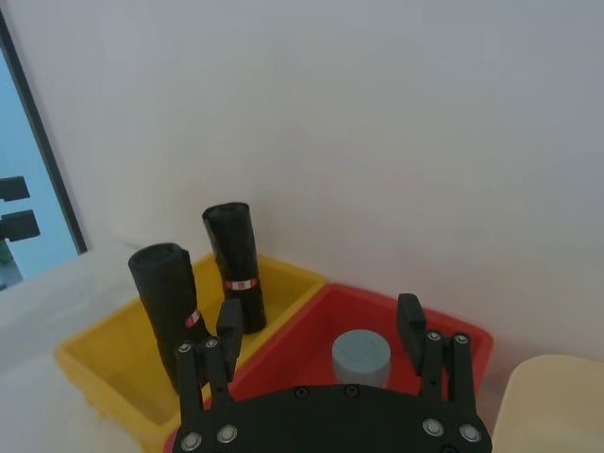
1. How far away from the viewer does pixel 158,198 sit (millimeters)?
579 millimeters
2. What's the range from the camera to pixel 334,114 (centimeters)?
35.6 centimeters
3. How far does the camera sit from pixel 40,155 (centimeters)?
74.1 centimeters
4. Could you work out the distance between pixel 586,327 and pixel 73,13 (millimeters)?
710 millimeters
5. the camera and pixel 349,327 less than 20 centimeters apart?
no
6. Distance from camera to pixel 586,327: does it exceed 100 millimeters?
yes
